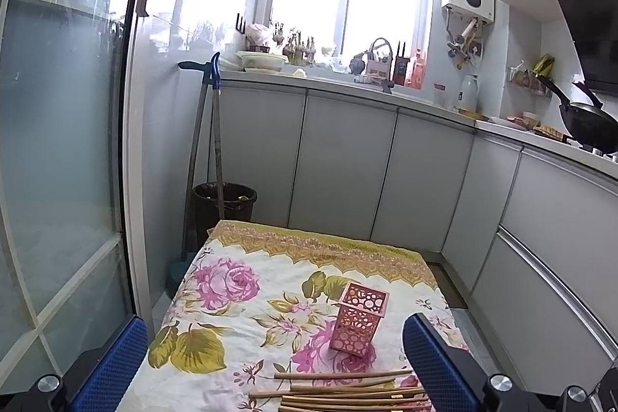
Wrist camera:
Need the pink perforated holder's length. Use centimetres.
It's about 11.9 cm long.
Q: distance between the pink perforated holder near column 360, row 333 and the floral cloth near column 252, row 310 in centimetres?
Around 21.0 cm, point to point.
How far does the pink perforated holder lie from the point of view of this shot in centimetres?
About 48.2 cm from the camera.
